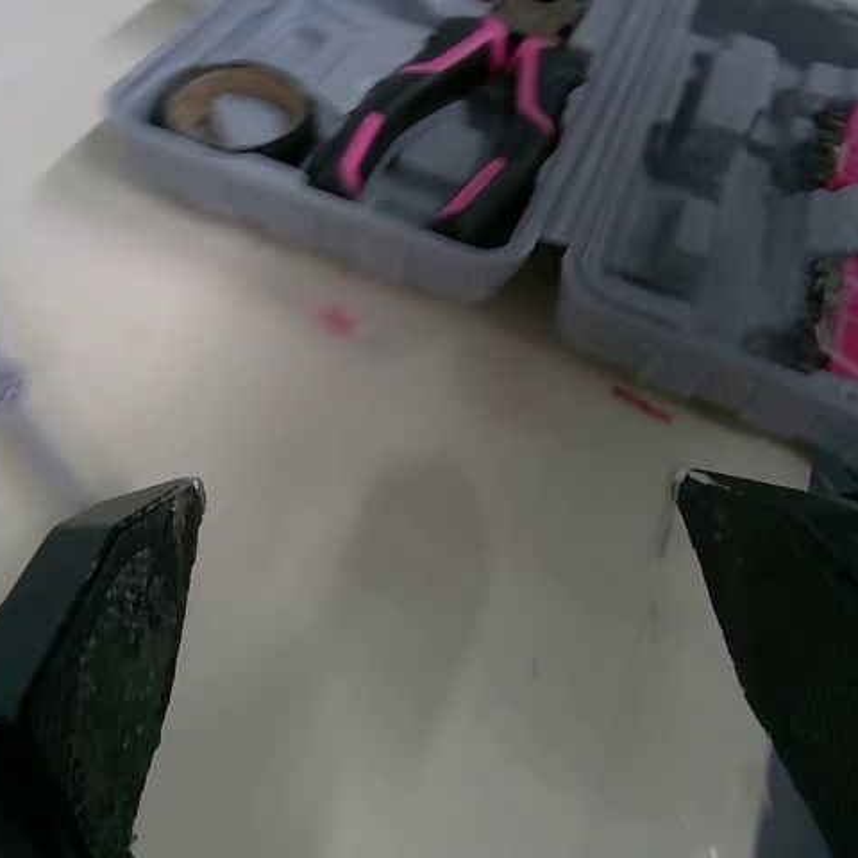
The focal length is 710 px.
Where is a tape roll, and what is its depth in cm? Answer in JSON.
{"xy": [183, 111], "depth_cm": 19.1}
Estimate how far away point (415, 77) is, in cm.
20.1
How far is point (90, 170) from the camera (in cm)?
18.9
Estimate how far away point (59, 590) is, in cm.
6.5
